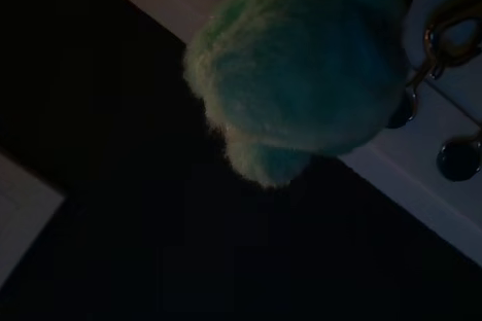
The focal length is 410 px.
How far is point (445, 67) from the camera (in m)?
0.188
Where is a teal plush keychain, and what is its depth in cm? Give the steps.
Location: (296, 67)
Endpoints: (213, 15), (402, 20)
Size in the image = √((402 - 213)² + (20 - 15)²) = 189 px
True size ≈ 3.1 cm
Distance = focal length · true size / size in the image = 410 · 3.1 / 189 = 6.7 cm
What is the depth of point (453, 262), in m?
0.230
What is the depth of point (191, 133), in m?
0.229
